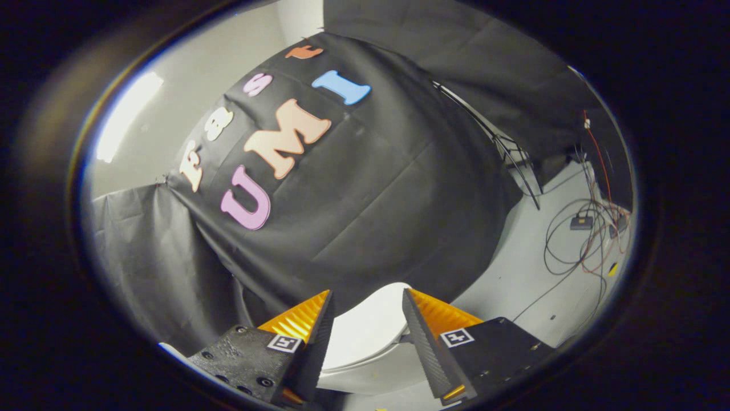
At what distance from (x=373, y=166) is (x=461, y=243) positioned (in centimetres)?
47.6

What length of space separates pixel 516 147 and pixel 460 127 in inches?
14.28

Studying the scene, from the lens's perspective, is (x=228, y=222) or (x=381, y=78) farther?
(x=228, y=222)

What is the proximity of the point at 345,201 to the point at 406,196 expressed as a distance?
0.22 m

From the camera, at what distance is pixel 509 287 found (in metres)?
0.41

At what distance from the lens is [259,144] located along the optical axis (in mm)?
682

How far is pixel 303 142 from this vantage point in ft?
2.17

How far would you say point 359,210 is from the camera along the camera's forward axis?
0.67 meters

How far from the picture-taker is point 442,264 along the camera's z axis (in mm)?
662

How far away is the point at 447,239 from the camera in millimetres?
654

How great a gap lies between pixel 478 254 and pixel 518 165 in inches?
21.41

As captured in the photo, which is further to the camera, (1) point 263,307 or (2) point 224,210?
(2) point 224,210

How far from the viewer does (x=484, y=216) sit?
64.8 cm

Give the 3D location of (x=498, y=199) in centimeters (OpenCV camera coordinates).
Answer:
(56.0, -5.0, 66.2)

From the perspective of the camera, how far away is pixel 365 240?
67.0cm

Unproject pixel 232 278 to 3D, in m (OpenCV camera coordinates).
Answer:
(-0.678, 0.392, 0.649)

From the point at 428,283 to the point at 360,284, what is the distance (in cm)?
27.9

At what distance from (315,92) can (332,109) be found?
159 mm

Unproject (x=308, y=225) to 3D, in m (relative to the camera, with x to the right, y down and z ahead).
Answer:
(-0.244, 0.071, 0.695)

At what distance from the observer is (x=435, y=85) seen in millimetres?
593
